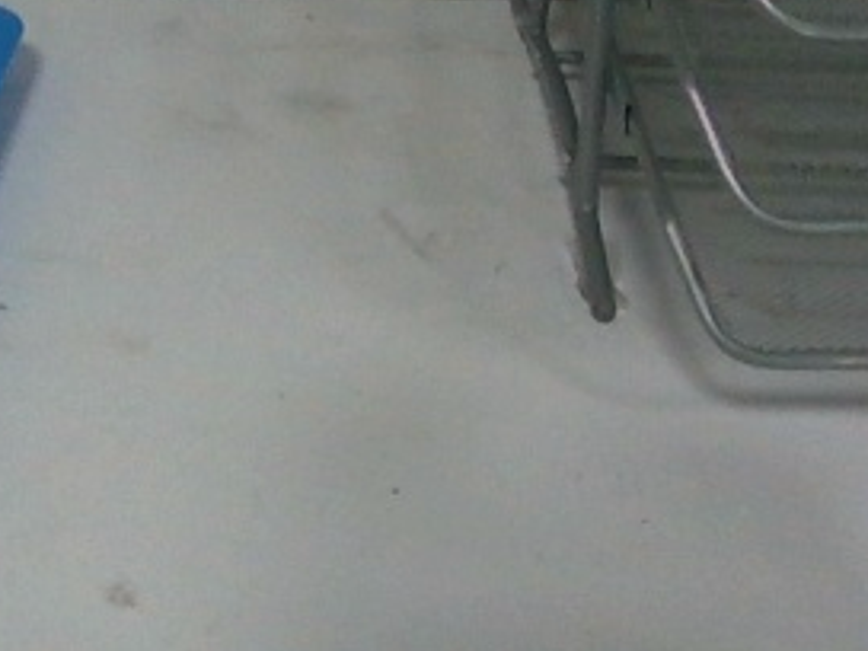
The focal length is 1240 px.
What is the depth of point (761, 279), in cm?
46.1
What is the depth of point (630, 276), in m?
0.531
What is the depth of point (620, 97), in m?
0.513
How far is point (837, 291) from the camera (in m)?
0.457
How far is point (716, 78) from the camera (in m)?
0.417
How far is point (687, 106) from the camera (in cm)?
41.2
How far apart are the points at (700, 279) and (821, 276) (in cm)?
5.4
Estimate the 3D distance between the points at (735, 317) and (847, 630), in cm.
10.7
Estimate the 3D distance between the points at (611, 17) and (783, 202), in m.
0.141
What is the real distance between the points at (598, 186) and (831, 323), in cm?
12.6
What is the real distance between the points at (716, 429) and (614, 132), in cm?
12.8
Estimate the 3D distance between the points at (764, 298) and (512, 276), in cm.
11.1
